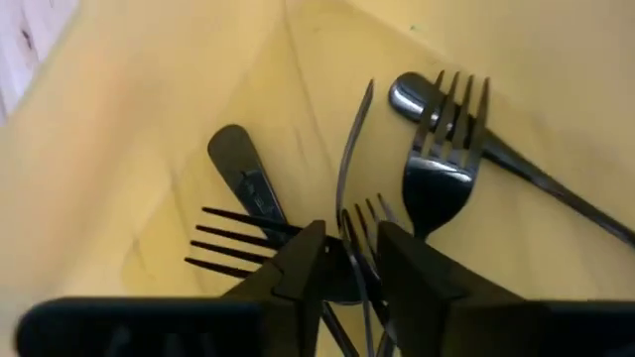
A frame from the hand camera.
> Hey, is the black forks near (437, 149) within 2 cm of your fingertips right now?
(A) Yes
(B) No
(B)
